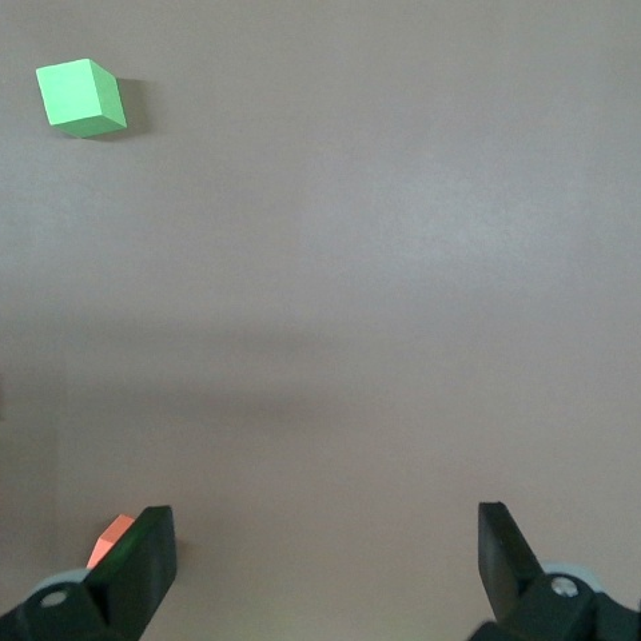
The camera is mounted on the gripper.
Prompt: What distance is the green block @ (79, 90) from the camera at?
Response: approximately 56.5 centimetres

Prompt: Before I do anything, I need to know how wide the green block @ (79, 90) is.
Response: approximately 8.0 centimetres

